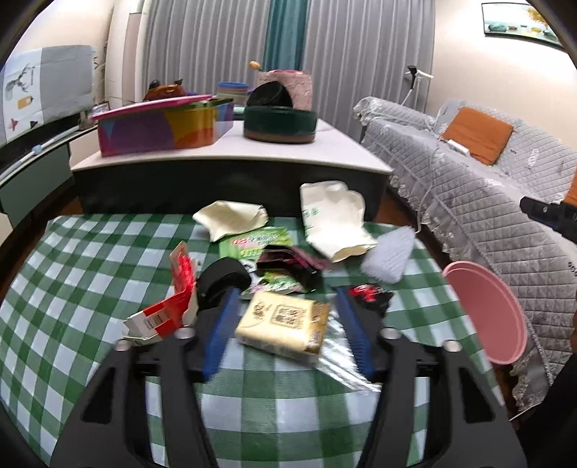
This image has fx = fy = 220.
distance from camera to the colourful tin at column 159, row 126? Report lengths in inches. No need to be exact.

11 inches.

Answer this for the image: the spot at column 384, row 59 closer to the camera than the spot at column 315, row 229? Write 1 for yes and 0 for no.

0

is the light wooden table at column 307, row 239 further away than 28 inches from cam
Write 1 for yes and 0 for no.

Not in frame.

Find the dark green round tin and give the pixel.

column 280, row 122

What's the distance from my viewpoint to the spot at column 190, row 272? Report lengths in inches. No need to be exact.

7 inches.

